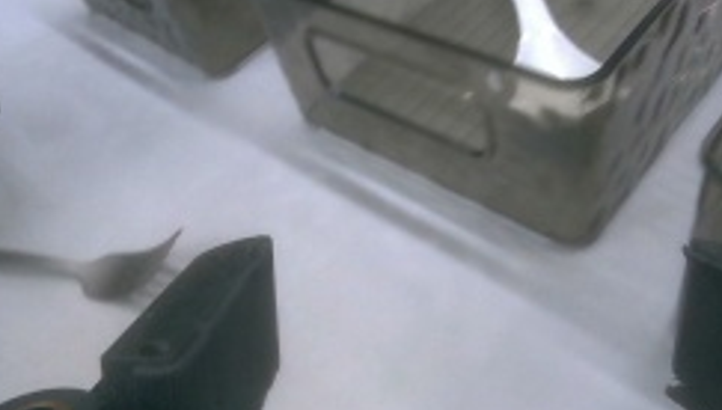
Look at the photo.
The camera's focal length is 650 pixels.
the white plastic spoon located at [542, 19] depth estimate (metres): 0.29
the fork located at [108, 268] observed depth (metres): 0.27
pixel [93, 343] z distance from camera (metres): 0.25
